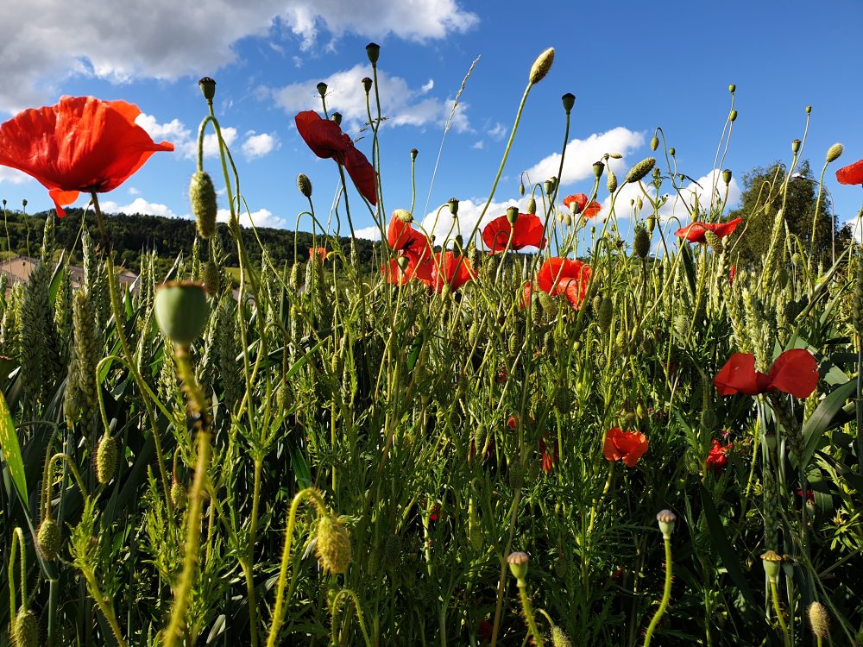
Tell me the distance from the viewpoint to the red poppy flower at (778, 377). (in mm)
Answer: 490
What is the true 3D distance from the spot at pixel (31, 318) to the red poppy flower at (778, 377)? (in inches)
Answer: 18.0
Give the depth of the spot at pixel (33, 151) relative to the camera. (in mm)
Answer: 436
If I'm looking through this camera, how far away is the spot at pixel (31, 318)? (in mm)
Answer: 467
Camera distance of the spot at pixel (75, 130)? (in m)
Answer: 0.428
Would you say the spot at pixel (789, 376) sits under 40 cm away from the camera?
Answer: No
